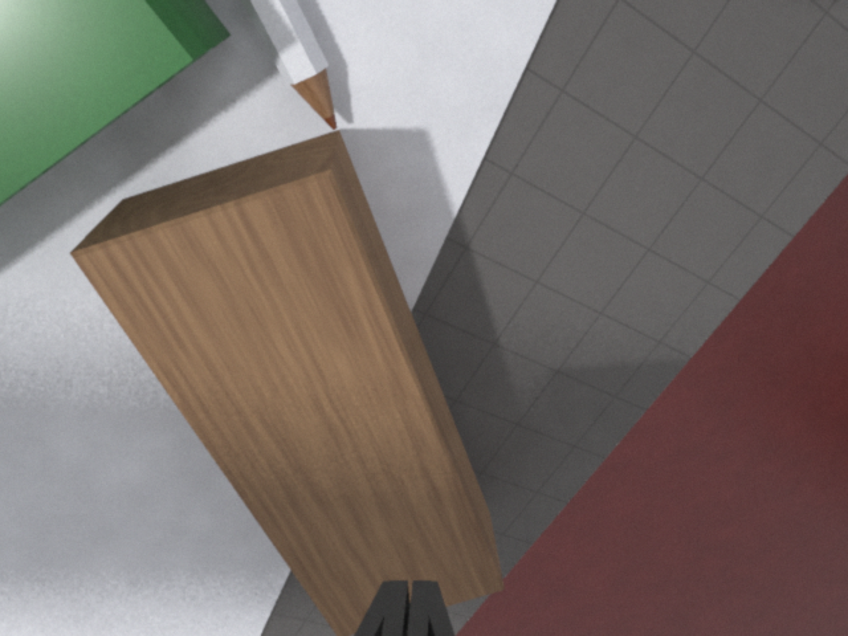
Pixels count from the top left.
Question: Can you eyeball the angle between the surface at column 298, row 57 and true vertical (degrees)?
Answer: 89 degrees.

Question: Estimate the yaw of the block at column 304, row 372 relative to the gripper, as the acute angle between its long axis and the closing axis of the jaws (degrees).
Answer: 74 degrees.

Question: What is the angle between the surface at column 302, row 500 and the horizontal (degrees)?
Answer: 0 degrees.

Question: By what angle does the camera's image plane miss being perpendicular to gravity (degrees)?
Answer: 31 degrees.

